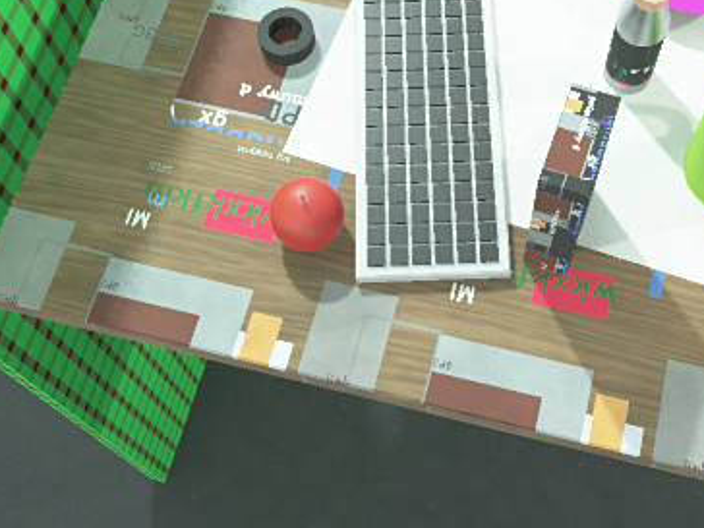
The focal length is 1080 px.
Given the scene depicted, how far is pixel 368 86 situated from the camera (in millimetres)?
967

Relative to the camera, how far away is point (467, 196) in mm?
920

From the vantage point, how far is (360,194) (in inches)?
36.69

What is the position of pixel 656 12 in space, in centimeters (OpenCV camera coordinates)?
(25.0, -20.6, 85.5)

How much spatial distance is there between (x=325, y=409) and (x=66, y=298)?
95.1cm

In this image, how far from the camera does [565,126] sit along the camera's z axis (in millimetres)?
778

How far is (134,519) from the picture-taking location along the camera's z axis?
5.910 ft

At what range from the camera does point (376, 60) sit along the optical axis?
97.6 centimetres

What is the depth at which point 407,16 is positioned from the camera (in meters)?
0.991

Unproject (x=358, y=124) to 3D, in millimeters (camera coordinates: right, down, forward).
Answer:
(6, -125, 957)

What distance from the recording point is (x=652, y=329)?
88.3cm

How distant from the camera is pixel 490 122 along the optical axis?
0.947 m

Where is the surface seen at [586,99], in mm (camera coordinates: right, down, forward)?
(175, -122, 784)
